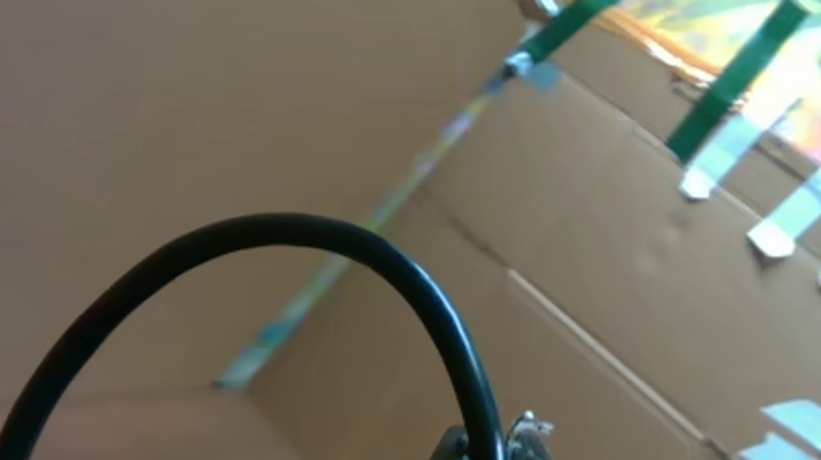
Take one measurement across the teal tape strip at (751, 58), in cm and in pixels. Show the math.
Physical size ≈ 31.2 cm
Edges: (675, 153), (797, 3)
Size in pixels = sqrt((797 - 675)^2 + (153 - 3)^2) = 193 px
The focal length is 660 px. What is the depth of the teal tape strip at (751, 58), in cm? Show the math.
Depth = focal length * physical size / size in pixels = 660 * 31.2 / 193 = 106.7 cm
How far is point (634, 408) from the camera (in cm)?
96.9
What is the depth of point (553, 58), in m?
1.11
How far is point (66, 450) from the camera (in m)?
0.70
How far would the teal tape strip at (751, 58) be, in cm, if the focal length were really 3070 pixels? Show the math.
Depth = focal length * physical size / size in pixels = 3070 * 31.2 / 193 = 496.3 cm
